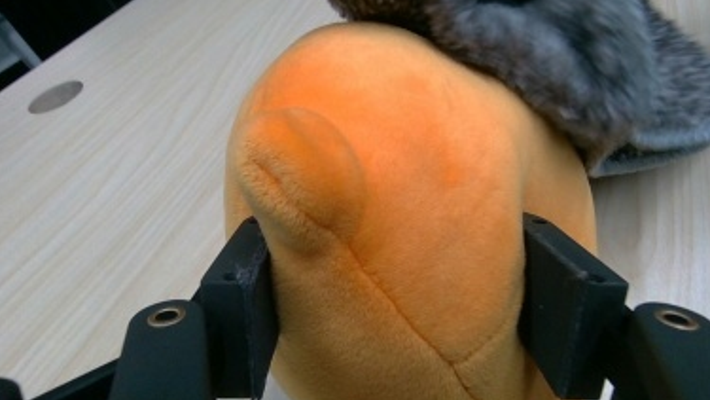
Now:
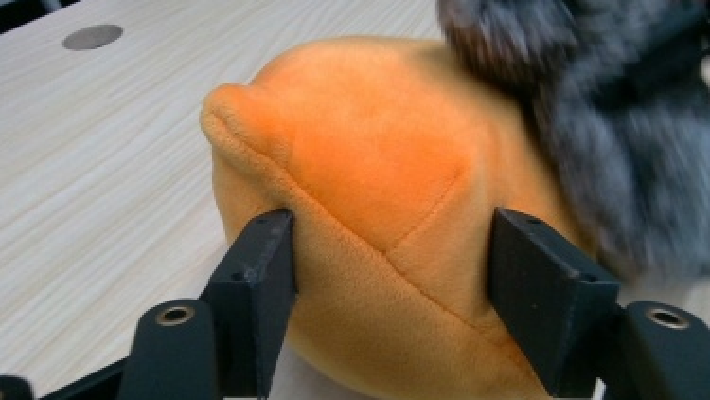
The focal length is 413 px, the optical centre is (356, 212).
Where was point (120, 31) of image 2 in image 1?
[80, 85]
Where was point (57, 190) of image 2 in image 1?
[32, 254]
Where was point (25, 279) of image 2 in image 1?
[7, 347]
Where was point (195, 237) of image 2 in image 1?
[163, 277]
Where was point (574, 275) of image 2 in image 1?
on the gripper
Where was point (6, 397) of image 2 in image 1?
on the gripper
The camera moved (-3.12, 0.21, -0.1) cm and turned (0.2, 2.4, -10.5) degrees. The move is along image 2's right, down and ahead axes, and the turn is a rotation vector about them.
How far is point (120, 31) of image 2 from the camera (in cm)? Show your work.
Same point in image 1: (80, 85)
Lens distortion: small
Without the rotation = (80, 85) rotated by (-0.2, -2.4, 10.5) degrees = (84, 32)
Disparity in x = 84 - 120 = -36 px
Pixels from centre = 84 - 356 = -272 px
Depth = (focal length * move right - pixels from centre * move ahead) / disparity = (413 * (-3.12) - (-272) * (-0.1)) / (-36) = (-1288.56 - 27.2) / (-36) = -1315.76 / (-36) = 36.5 cm
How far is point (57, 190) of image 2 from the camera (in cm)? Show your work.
Same point in image 1: (32, 254)
Lens distortion: small
Without the rotation = (32, 254) rotated by (-0.2, -2.4, 10.5) degrees = (1, 193)
Disparity in x = 1 - 57 = -56 px
Pixels from centre = 1 - 356 = -355 px
Depth = (focal length * move right - pixels from centre * move ahead) / disparity = (413 * (-3.12) - (-355) * (-0.1)) / (-56) = (-1288.56 - 35.5) / (-56) = -1324.06 / (-56) = 23.6 cm
